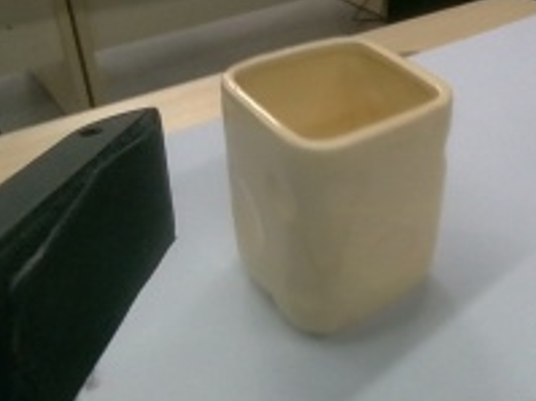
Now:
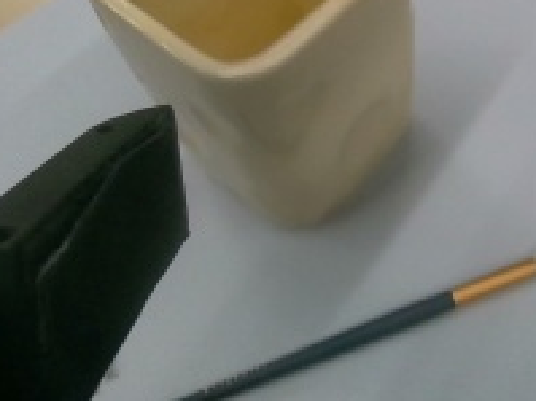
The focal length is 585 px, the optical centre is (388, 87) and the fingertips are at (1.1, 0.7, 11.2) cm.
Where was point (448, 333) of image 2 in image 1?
out of view
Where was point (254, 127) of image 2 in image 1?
[307, 196]
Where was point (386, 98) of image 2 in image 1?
[414, 229]
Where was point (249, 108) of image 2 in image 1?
[309, 179]
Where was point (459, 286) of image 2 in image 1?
out of view
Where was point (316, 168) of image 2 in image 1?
[346, 259]
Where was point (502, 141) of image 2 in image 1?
[507, 309]
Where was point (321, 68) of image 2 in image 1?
[369, 167]
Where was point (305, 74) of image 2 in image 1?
[357, 165]
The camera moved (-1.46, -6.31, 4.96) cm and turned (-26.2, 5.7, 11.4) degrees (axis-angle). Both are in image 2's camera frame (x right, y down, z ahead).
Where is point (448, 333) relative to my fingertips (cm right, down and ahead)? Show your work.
Same point in image 1: out of view, so can't triangulate
Depth ~ 21.3 cm
Right of the camera = (x - centre x) * depth / focal length = (448 - 388) * 21.3 / 585 = 2.2 cm
Down from the camera = (y - centre y) * depth / focal length = (333 - 87) * 21.3 / 585 = 9.0 cm
From the fingertips = (right, down, depth) - fingertips = (2.2, 9.0, 21.3) - (1.1, 0.7, 11.2) = (1.1, 8.3, 10.1) cm
Between the fingers? no
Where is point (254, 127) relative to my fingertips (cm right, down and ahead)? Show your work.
Same point in image 1: (307, 196)
Lens distortion: small
Without the rotation = (307, 196) rotated by (26.2, -5.7, -11.4) degrees = (241, -55)
Disparity in y = -55 - 127 = -182 px
Pixels from centre = -55 - 87 = -142 px
Depth = (focal length * move down - pixels from centre * move ahead) / disparity = (585 * (-6.31) - (-142) * 4.96) / (-182) = (-3691.35 - (-704.32)) / (-182) = -2987.03 / (-182) = 16.4 cm
Right of the camera = (x - centre x) * depth / focal length = (254 - 388) * 16.4 / 585 = -3.8 cm
Down from the camera = (y - centre y) * depth / focal length = (127 - 87) * 16.4 / 585 = 1.1 cm
From the fingertips = (right, down, depth) - fingertips = (-3.8, 1.1, 16.4) - (1.1, 0.7, 11.2) = (-4.9, 0.4, 5.2) cm
Between the fingers? no
